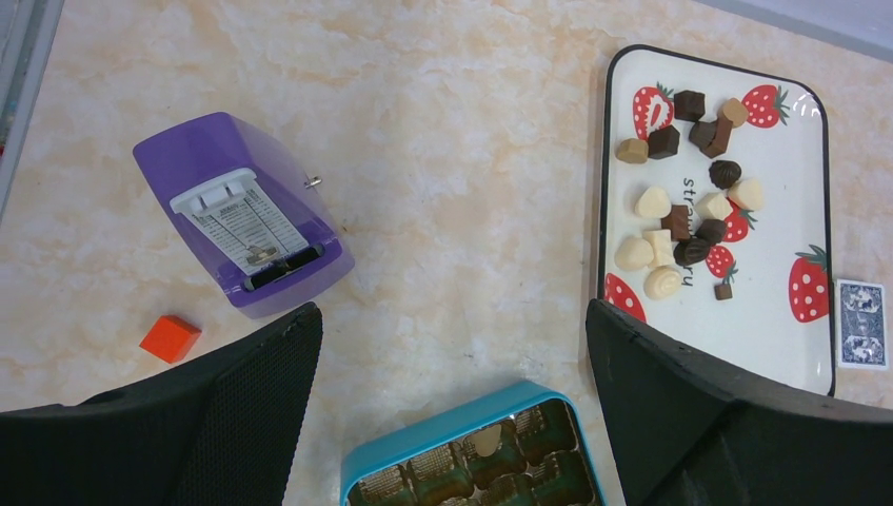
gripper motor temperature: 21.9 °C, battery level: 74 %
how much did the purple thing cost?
can't tell from the photo
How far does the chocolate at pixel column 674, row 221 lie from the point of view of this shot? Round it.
about 0.43 meters
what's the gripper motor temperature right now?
the gripper motor is at 21.9 °c.
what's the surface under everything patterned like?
it has a mottled, marble-like pattern in cream and tan.
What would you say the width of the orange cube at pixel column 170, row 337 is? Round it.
about 0.03 meters
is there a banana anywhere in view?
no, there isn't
